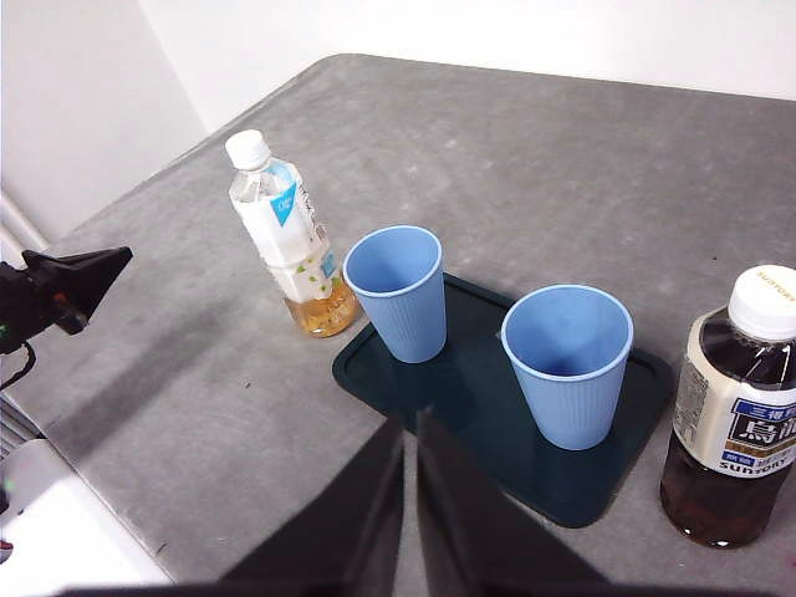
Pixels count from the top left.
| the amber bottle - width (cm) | 6 |
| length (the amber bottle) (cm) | 21 |
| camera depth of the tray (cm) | 47 |
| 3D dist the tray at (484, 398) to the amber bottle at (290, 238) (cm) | 21 |
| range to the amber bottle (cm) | 48 |
